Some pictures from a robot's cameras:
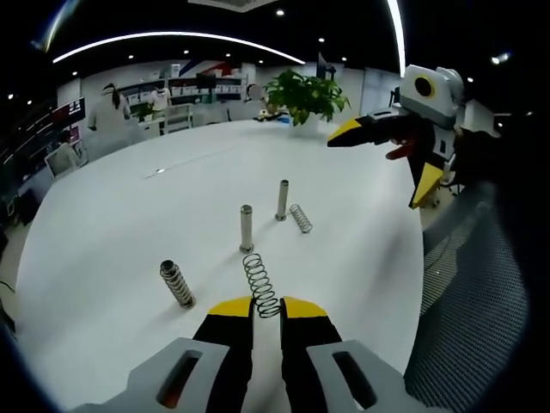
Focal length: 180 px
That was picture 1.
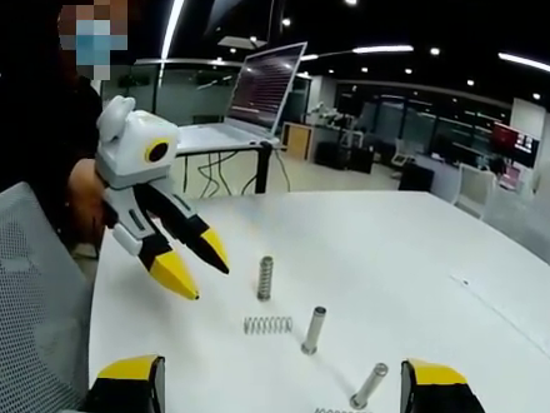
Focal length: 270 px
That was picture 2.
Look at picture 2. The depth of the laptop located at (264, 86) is 25 in.
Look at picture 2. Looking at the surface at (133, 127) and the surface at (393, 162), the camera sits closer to the surface at (133, 127).
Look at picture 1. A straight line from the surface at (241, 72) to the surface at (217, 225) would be 273 in long.
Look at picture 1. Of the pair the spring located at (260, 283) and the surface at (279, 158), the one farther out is the surface at (279, 158).
